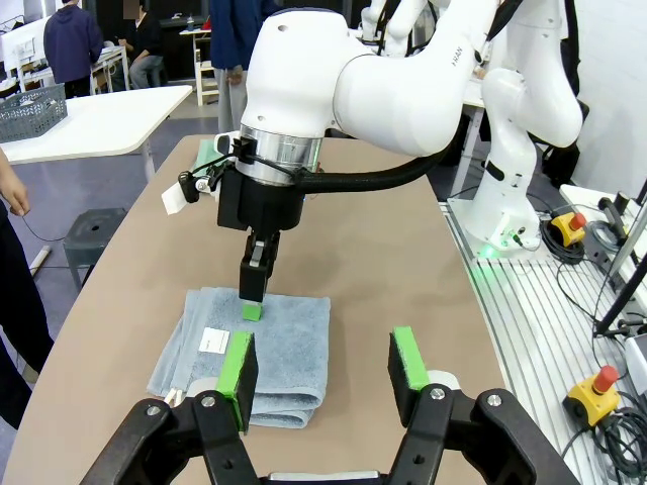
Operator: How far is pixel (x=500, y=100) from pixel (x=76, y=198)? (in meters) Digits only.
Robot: 2.643
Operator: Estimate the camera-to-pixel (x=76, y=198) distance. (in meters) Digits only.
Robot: 2.220
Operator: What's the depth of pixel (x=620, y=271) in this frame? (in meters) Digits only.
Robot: 0.737
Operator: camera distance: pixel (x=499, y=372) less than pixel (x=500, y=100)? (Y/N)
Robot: Y
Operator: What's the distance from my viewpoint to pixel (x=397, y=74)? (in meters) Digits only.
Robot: 0.289
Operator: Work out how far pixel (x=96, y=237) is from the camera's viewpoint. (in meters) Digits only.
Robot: 1.275
